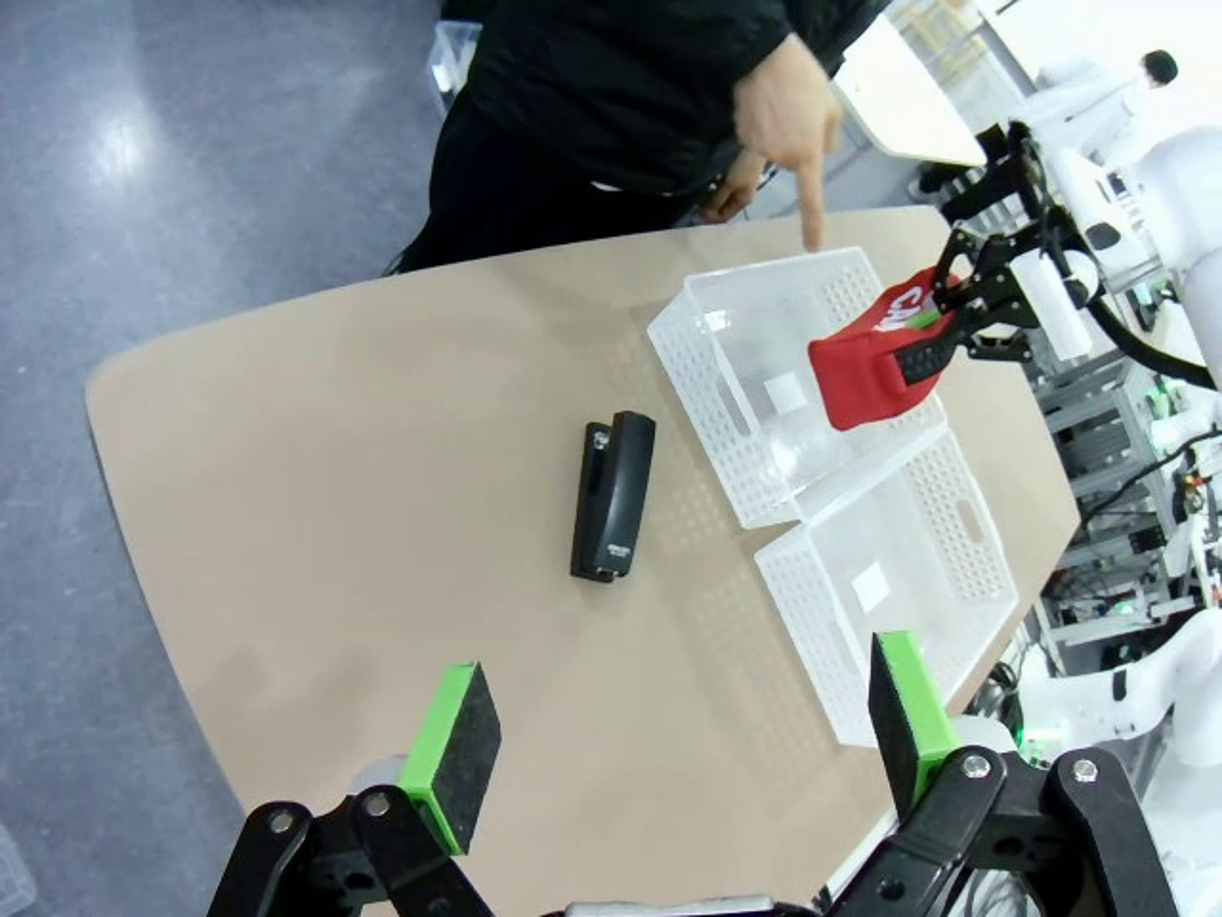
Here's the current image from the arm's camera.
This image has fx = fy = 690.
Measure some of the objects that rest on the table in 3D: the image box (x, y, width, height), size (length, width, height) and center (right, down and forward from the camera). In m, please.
black stapler: [571, 411, 84, 172]; [0.116, 0.033, 0.053]; [-0.002, 0.028, 0.480] m

